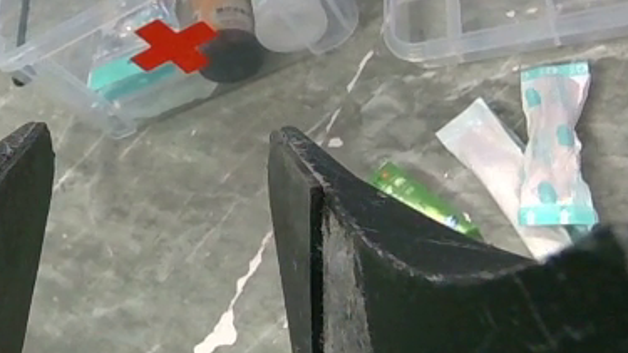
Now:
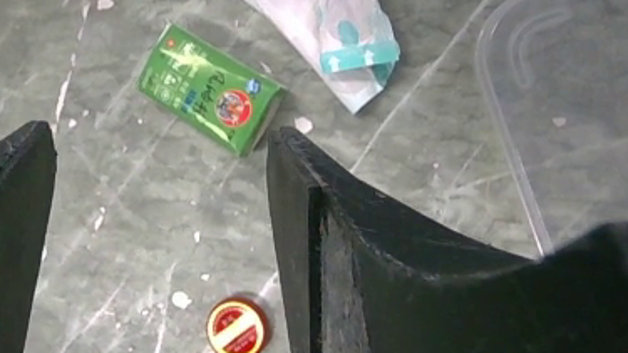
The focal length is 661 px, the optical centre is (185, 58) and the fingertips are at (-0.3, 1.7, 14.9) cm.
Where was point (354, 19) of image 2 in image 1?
[554, 182]
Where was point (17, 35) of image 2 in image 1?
[258, 156]
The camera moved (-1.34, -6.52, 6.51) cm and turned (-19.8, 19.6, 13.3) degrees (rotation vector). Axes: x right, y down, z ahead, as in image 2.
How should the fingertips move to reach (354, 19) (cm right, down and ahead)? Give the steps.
Same point in image 1: (554, 182)
Lens distortion: small
Without the rotation = (554, 182) rotated by (19.8, -19.6, -13.3) degrees = (290, -105)
Disparity in y = -105 - 19 = -124 px
Pixels from centre = -105 - 58 = -163 px
Depth = (focal length * move down - pixels from centre * move ahead) / disparity = (661 * (-6.52) - (-163) * 6.51) / (-124) = (-4309.72 - (-1061.13)) / (-124) = -3248.59 / (-124) = 26.2 cm
Right of the camera = (x - centre x) * depth / focal length = (354 - 185) * 26.2 / 661 = 6.7 cm
Down from the camera = (y - centre y) * depth / focal length = (19 - 58) * 26.2 / 661 = -1.5 cm
From the fingertips = (right, down, depth) - fingertips = (6.7, -1.5, 26.2) - (-0.3, 1.7, 14.9) = (7.0, -3.2, 11.3) cm
Between the fingers? no
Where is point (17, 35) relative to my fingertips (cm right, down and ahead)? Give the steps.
Same point in image 1: (258, 156)
Lens distortion: small
Without the rotation = (258, 156) rotated by (19.8, -19.6, -13.3) degrees = (22, -68)
Disparity in y = -68 - 35 = -103 px
Pixels from centre = -68 - 58 = -126 px
Depth = (focal length * move down - pixels from centre * move ahead) / disparity = (661 * (-6.52) - (-126) * 6.51) / (-103) = (-4309.72 - (-820.26)) / (-103) = -3489.46 / (-103) = 33.9 cm
Right of the camera = (x - centre x) * depth / focal length = (17 - 185) * 33.9 / 661 = -8.6 cm
Down from the camera = (y - centre y) * depth / focal length = (35 - 58) * 33.9 / 661 = -1.2 cm
From the fingertips = (right, down, depth) - fingertips = (-8.6, -1.2, 33.9) - (-0.3, 1.7, 14.9) = (-8.3, -2.9, 19.0) cm
Between the fingers? no
